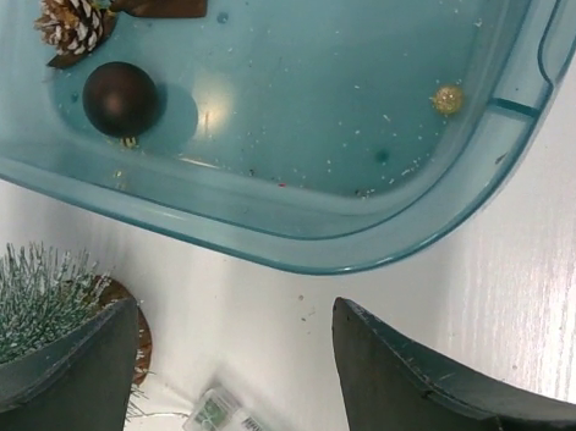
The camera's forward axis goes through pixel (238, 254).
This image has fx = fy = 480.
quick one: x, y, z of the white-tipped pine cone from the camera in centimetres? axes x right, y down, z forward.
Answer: (-11.0, -15.4, 31.0)
